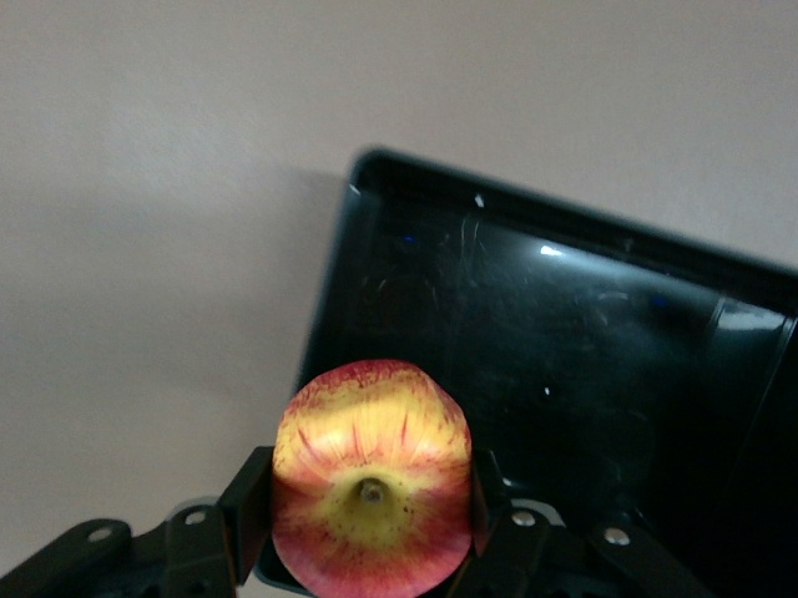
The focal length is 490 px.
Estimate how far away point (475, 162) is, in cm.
32.4
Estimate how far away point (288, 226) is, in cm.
33.4
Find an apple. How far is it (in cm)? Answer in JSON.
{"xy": [372, 461], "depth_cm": 13.6}
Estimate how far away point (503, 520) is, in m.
0.116
